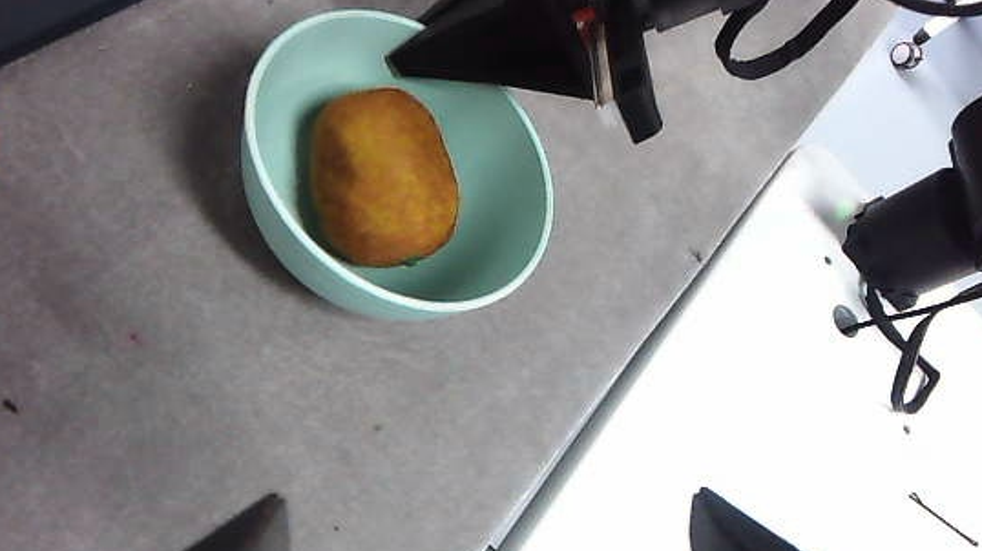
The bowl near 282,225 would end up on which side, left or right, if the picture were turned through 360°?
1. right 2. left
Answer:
2
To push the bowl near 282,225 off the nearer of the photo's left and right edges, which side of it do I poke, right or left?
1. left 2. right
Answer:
2
